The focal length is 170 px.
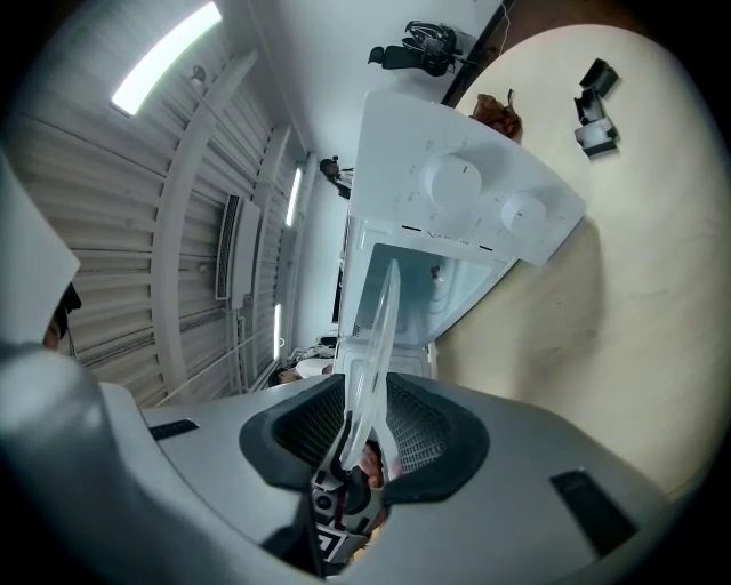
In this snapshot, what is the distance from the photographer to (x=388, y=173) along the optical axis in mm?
108

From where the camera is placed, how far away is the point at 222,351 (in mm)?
2363

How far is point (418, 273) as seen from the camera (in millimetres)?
485

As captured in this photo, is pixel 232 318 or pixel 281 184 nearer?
pixel 232 318

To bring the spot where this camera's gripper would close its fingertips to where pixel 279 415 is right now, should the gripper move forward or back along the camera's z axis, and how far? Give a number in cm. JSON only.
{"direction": "back", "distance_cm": 5.0}

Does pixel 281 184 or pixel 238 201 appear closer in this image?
pixel 238 201

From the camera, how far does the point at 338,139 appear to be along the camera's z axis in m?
2.932

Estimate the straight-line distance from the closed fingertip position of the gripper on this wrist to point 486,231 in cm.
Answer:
16.3

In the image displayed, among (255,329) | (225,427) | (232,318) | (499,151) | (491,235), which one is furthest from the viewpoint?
(255,329)

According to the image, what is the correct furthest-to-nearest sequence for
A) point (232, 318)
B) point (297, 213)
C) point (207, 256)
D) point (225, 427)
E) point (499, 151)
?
1. point (297, 213)
2. point (232, 318)
3. point (207, 256)
4. point (499, 151)
5. point (225, 427)

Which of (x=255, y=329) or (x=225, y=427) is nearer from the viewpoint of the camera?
(x=225, y=427)

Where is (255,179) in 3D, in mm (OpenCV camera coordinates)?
(-1983, -2026, 2548)

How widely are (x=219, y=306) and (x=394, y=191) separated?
3175 millimetres

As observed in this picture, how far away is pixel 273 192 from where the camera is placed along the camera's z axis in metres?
2.935

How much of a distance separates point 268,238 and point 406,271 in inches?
144.15

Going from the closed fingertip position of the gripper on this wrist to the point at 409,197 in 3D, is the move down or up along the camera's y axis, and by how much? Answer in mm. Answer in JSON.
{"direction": "up", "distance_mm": 124}

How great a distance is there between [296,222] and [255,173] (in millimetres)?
1529

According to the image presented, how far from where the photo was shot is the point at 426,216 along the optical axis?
0.434ft

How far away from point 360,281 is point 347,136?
4015 millimetres

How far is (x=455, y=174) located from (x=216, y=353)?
3431 millimetres

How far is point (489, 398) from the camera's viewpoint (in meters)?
0.063

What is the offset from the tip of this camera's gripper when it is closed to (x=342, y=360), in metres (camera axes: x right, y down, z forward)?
(-0.042, 0.110, 0.273)

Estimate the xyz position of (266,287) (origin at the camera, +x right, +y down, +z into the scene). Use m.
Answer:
(-2.179, -0.059, 3.599)

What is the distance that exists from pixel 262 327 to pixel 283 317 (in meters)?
0.652

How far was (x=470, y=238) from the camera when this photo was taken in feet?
0.470

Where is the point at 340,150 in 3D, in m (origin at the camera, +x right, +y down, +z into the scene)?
(-0.502, -3.164, 3.258)

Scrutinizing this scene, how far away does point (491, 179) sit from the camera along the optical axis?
0.326 feet
